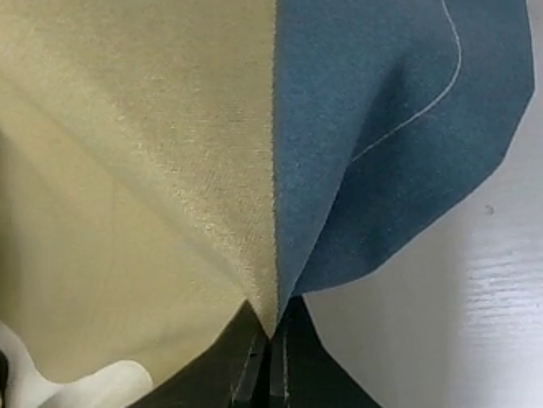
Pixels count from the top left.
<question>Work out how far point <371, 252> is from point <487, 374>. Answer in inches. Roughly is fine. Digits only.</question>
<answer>4</answer>
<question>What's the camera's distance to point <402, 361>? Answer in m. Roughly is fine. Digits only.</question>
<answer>0.24</answer>
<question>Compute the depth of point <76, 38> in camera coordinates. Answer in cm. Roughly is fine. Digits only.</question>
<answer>16</answer>
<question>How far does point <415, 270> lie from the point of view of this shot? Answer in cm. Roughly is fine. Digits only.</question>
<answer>23</answer>
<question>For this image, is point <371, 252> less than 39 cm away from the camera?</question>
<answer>Yes</answer>
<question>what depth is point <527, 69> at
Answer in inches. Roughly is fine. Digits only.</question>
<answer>7</answer>
